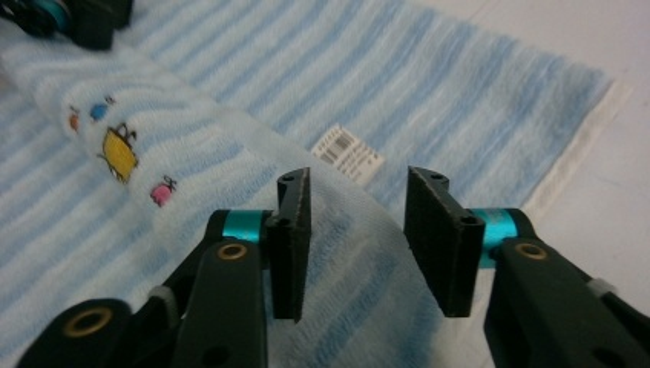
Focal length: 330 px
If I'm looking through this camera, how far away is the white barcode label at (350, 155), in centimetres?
13.5 centimetres.
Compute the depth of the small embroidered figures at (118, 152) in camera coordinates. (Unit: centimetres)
12.6 centimetres.
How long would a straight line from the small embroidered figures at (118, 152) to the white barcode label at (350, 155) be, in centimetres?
8.9 centimetres.
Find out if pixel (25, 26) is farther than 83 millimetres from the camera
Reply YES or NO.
YES.
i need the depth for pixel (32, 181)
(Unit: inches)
5.9 inches.
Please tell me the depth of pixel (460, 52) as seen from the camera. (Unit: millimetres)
156 millimetres.
